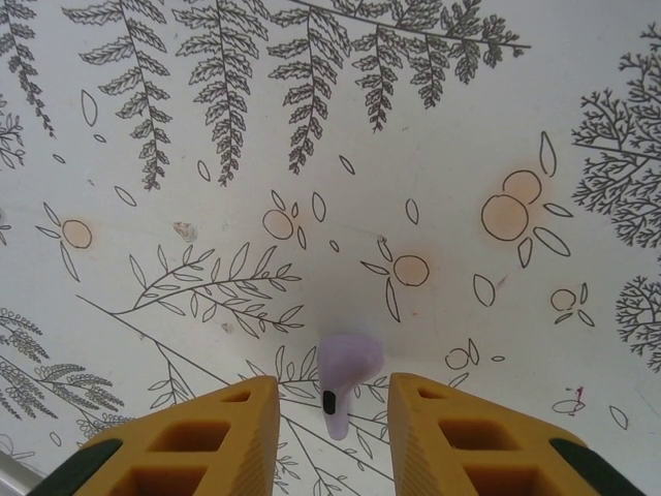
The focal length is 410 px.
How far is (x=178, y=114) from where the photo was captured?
0.315 feet

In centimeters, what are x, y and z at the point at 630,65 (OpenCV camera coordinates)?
(5.9, -3.6, 8.0)

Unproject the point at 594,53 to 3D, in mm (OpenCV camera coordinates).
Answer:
(52, -38, 80)

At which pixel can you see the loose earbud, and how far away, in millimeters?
[350,362], 103 millimeters

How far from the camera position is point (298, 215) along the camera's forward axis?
0.323 feet

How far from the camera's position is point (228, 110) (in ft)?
0.31

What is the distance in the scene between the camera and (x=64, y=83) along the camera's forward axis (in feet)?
0.32

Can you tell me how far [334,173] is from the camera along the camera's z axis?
0.310 feet

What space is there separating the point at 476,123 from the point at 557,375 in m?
0.07

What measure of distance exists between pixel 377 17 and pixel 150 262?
82 millimetres

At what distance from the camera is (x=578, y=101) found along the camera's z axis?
0.08 meters

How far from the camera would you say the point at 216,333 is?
112 mm

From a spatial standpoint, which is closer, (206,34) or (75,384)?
(206,34)

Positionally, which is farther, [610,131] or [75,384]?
[75,384]

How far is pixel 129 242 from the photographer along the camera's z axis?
108 mm

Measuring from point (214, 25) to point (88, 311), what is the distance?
3.34 inches

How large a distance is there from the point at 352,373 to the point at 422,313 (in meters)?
0.02
